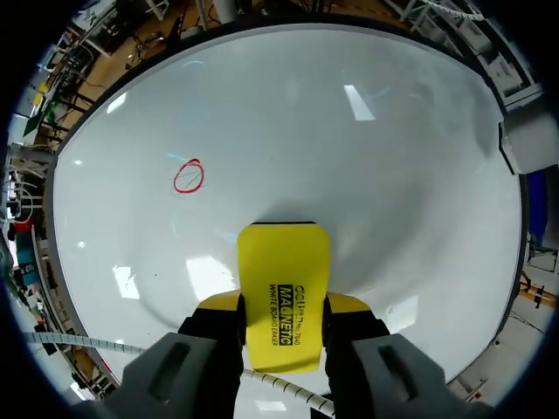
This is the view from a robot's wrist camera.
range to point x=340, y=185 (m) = 0.117
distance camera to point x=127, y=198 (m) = 0.123
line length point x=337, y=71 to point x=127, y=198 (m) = 0.215
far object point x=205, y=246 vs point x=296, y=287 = point x=205, y=246
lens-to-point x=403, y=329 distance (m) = 0.119
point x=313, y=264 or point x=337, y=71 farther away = point x=337, y=71
